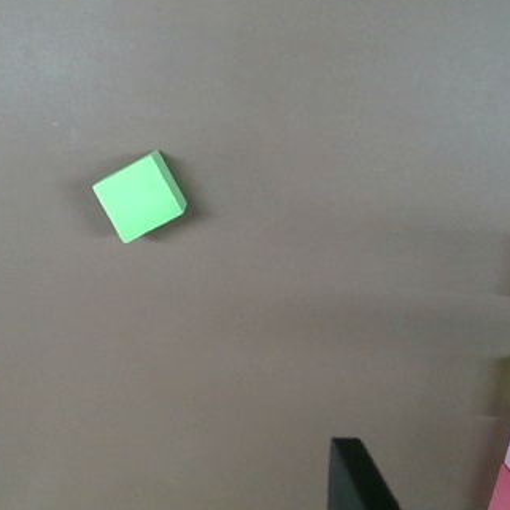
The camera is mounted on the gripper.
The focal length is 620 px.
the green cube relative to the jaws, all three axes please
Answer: 3.0cm left / 6.3cm up / 38.4cm forward.
